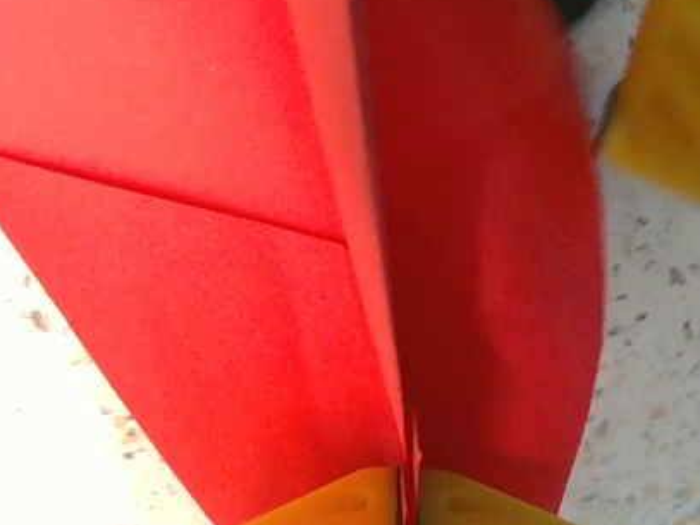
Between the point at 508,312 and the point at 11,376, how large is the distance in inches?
3.44

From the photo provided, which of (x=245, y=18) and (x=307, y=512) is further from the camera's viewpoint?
(x=245, y=18)

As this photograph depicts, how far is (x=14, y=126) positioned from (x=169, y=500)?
70 mm

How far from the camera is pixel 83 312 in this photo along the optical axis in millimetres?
118

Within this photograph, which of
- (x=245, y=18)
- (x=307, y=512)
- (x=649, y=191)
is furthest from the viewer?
(x=649, y=191)

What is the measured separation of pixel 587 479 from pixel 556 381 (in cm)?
2.7

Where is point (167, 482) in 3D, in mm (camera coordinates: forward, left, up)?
(124, 33, -40)

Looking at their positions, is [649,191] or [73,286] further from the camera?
[649,191]

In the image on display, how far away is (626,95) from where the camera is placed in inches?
3.66

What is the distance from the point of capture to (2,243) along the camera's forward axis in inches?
4.59

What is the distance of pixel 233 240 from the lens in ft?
0.379

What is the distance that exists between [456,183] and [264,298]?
39mm

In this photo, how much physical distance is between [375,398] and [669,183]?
0.196 ft

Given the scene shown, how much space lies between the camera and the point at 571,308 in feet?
0.425

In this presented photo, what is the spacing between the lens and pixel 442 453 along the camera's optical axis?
12.4cm

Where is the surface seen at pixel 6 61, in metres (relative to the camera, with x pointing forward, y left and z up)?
(0.112, 0.055, 0.032)

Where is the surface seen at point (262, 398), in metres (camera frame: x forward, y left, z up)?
(0.119, 0.015, -0.024)

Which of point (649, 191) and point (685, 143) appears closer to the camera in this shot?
point (685, 143)

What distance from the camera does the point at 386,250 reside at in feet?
0.385

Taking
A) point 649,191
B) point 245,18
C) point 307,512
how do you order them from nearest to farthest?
point 307,512
point 245,18
point 649,191

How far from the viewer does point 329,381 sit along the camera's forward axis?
0.118m

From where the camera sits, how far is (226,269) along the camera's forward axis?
11.6cm
